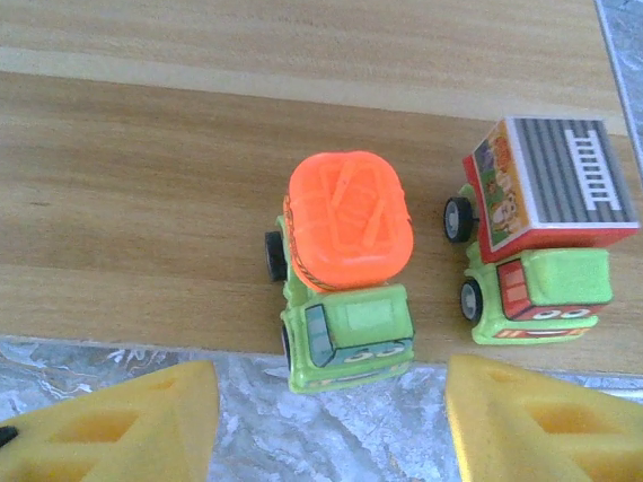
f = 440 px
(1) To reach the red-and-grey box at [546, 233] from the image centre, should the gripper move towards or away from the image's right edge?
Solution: towards
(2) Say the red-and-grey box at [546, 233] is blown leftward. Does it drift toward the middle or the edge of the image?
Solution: the middle
